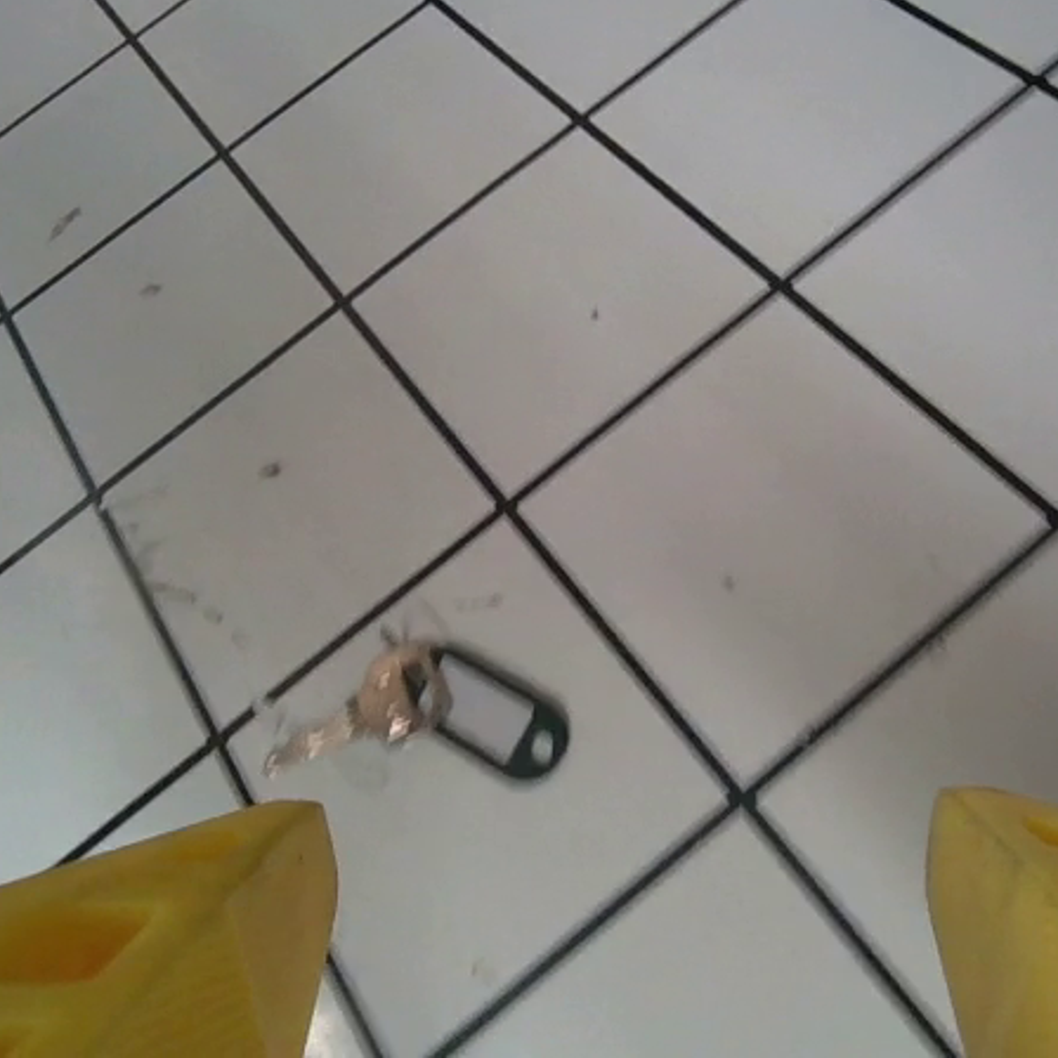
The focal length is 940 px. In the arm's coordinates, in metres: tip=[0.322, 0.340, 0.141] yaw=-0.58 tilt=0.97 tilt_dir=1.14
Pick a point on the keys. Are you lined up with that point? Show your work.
Keys: pixel (421, 716)
Spot straight below the gripper: (749, 924)
Offset right in the image: about -0.079 m
Offset up in the image: about 0.050 m
Image right, in the arm's axes = (cos(yaw), sin(yaw)) = (cos(-0.58), sin(-0.58)) = (0.836, -0.548)
Image up, in the arm's axes = (-sin(yaw), cos(yaw)) = (0.548, 0.836)
Move = offset right * image right + offset up * image up = -0.079 * (0.836, -0.548) + 0.050 * (0.548, 0.836) = (-0.039, 0.085) m
Goal = tip + move = (0.322, 0.340) + (-0.039, 0.085) = (0.283, 0.425) m
Distance to move = sqrt((-0.039)^2 + 0.085^2) = 0.094 m
Lined up (within 0.02 m)? 0.094 >= 0.02, so no
